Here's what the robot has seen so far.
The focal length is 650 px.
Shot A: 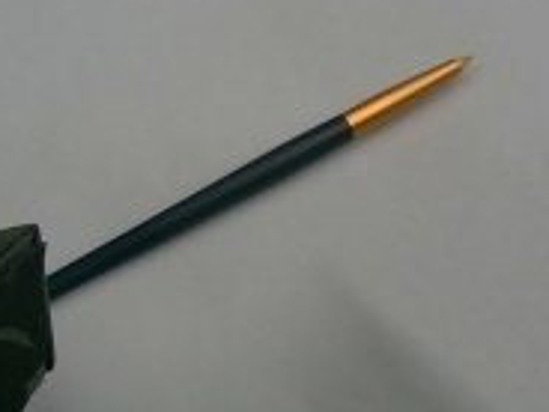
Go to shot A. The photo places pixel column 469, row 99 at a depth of seven inches.
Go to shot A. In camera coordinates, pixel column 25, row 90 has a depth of seven inches.
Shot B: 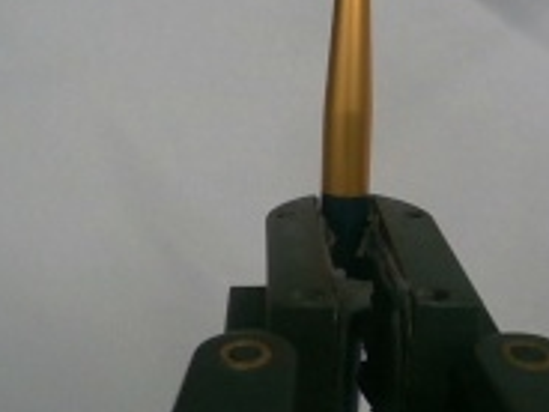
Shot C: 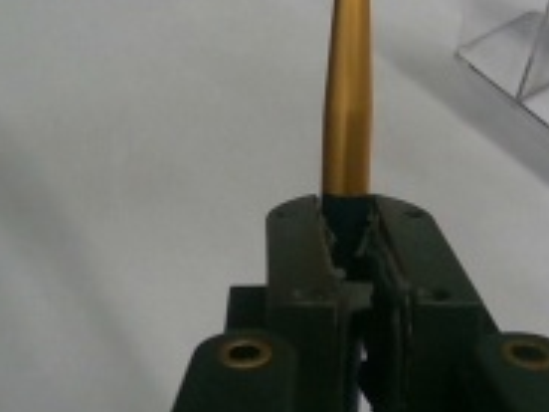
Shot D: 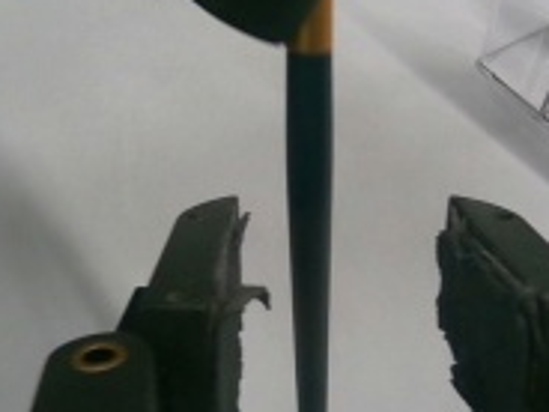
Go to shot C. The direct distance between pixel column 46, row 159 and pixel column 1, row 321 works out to three inches.
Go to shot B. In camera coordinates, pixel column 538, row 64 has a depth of eight inches.
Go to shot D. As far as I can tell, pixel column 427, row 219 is ten inches from the camera.
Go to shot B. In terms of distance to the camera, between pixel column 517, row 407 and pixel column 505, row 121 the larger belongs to pixel column 505, row 121.
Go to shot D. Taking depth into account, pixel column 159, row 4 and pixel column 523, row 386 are twelve inches apart.
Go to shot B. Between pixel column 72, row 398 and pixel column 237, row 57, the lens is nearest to pixel column 72, row 398.
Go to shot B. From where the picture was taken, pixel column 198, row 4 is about nine inches away.
